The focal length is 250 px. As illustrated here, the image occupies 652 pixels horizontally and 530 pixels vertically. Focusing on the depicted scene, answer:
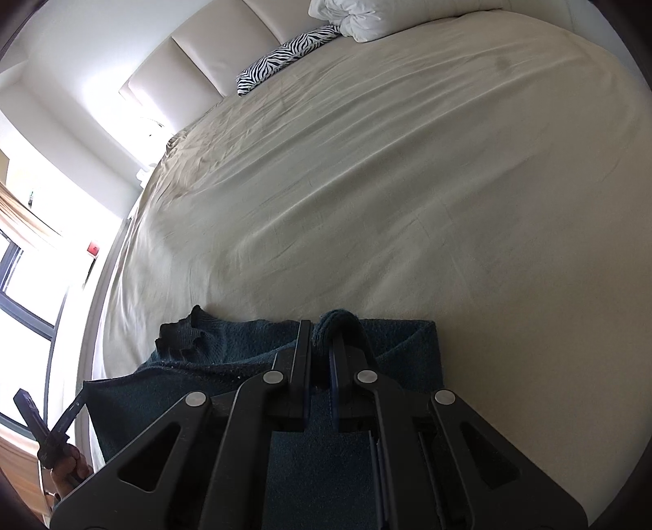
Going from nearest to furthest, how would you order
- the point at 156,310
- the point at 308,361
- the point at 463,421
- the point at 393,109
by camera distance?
the point at 463,421
the point at 308,361
the point at 393,109
the point at 156,310

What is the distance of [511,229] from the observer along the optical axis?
14.6 cm

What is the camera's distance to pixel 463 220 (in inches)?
6.74

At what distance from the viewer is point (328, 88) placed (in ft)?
1.510

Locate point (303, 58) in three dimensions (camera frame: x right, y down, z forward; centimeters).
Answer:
(-7.2, -89.4, 83.9)

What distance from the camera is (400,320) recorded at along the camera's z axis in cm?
16.0

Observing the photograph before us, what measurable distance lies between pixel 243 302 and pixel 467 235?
21.3 cm

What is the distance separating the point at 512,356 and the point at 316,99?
537 millimetres

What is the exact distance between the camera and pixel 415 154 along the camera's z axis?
0.226m

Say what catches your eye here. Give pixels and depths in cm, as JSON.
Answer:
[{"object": "sweater", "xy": [245, 355], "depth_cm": 20.8}]

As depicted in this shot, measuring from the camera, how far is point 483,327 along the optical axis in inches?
5.16

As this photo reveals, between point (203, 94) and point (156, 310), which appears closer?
point (156, 310)

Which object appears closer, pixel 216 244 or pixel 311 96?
pixel 216 244

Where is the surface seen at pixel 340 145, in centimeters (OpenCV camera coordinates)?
(2.6, -14.9, 30.1)

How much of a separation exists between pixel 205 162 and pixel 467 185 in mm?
694

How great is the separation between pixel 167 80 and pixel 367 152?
153.7 centimetres

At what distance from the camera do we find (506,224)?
0.490 ft

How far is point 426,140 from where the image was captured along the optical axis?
0.228 metres
